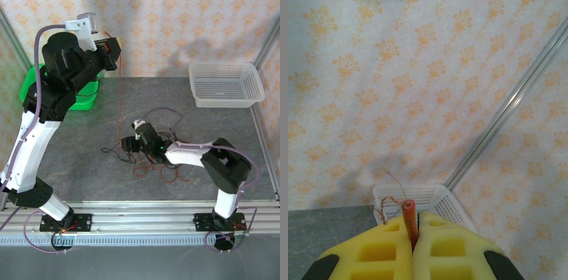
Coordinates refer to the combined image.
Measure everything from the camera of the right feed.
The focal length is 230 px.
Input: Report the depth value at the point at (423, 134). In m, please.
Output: 0.721 m
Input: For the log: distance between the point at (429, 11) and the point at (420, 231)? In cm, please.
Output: 50.7 cm
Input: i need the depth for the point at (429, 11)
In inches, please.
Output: 19.0 in
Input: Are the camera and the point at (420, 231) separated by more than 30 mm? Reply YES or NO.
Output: YES
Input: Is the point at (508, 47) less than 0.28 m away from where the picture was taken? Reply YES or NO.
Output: NO
